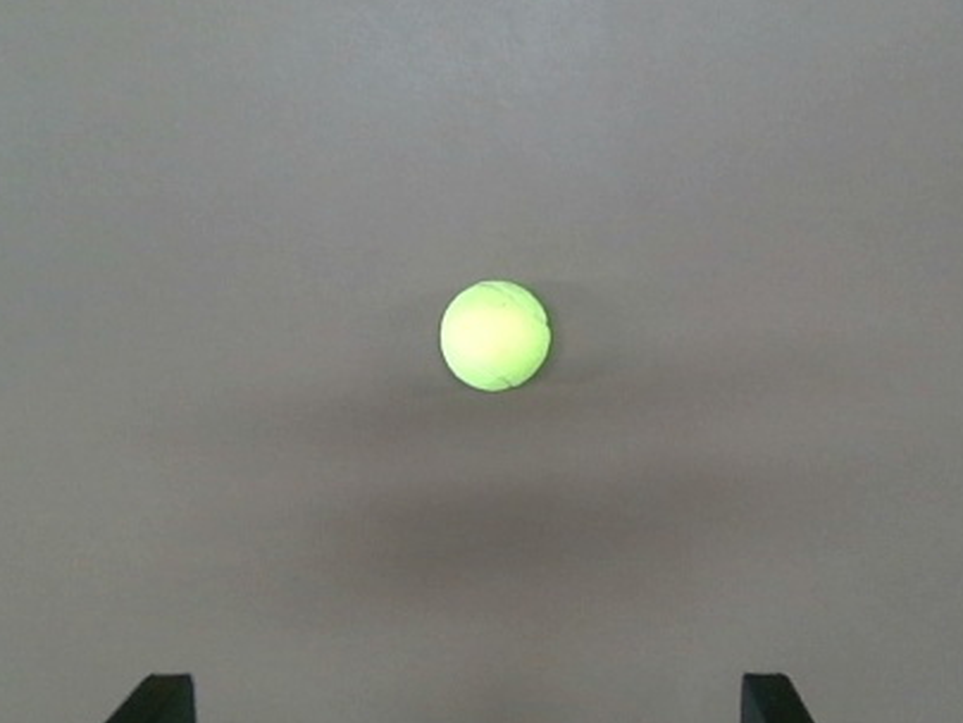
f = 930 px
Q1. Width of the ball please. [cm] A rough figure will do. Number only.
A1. 7

